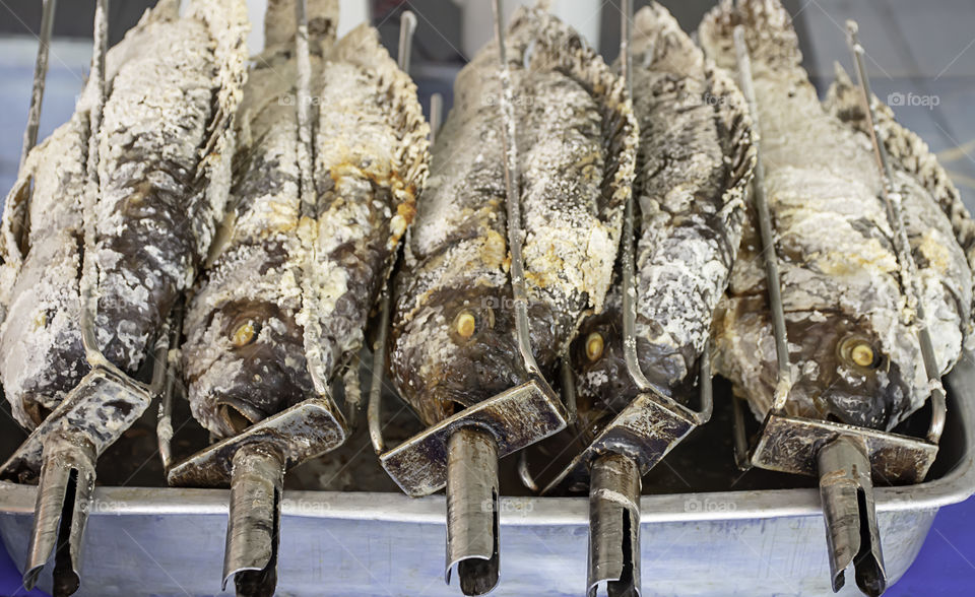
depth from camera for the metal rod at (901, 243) 28.9 in
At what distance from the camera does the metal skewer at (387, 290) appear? 29.8 in
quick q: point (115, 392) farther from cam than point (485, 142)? No
